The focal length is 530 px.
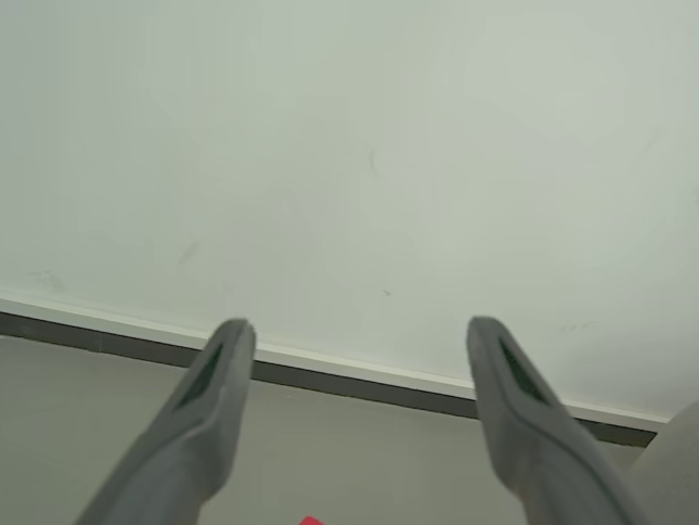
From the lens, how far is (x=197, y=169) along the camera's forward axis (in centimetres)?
65.5

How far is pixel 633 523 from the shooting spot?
6.1 cm

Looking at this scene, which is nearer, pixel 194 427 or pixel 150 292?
pixel 194 427

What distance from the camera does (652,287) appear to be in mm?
759

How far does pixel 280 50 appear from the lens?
59.2cm

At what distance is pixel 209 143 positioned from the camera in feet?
2.10

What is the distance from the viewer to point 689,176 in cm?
67.6

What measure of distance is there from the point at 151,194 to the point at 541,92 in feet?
1.60

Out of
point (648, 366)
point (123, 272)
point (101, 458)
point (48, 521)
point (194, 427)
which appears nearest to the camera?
point (194, 427)

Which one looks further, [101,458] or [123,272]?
[123,272]

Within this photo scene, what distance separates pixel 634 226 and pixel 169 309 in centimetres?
65.1

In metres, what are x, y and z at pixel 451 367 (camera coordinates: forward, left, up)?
(0.819, -0.159, -0.164)

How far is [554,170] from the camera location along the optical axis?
66.9cm

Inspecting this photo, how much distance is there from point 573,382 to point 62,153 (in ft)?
2.65

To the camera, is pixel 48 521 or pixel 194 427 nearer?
pixel 194 427

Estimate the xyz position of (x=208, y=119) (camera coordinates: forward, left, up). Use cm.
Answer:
(62.7, 16.5, 16.7)

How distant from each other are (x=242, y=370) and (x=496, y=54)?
59.3cm

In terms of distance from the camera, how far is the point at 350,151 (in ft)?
2.13

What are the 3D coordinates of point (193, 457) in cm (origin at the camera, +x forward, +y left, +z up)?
(7.7, 2.3, -2.9)

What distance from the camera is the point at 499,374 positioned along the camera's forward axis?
0.289 feet

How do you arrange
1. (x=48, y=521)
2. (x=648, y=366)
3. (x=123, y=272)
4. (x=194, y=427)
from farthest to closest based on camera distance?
(x=648, y=366)
(x=123, y=272)
(x=48, y=521)
(x=194, y=427)

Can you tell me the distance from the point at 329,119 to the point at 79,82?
286 millimetres

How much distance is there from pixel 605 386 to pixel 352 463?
43.9 centimetres
